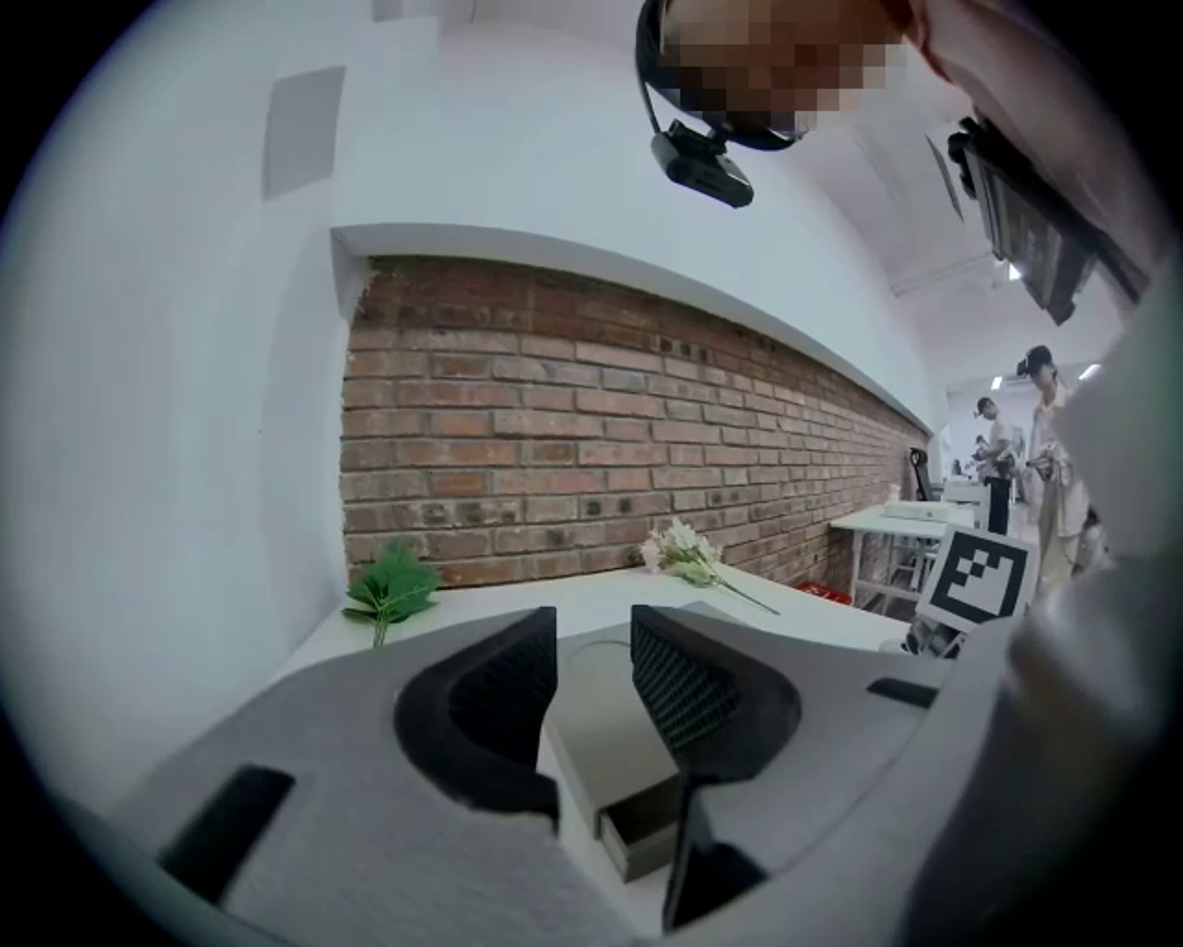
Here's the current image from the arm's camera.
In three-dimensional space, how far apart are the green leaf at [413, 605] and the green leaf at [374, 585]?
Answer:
~6.7 cm.
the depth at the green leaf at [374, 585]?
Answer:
~33.9 cm.
